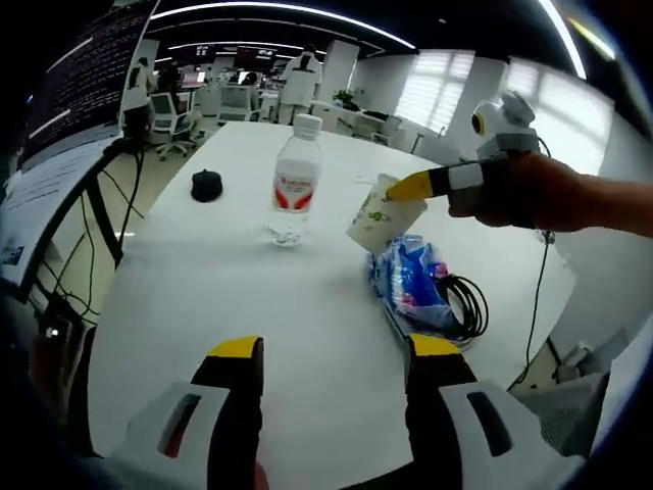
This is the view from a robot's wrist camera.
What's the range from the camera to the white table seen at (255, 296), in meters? 0.231 meters
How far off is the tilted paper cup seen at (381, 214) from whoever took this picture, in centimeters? 22.5 centimeters
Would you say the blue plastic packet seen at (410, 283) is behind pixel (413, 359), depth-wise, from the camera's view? yes
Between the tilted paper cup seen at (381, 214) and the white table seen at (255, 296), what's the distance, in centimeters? 16.7 centimeters
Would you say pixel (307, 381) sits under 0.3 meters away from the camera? yes
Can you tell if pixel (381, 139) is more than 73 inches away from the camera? yes
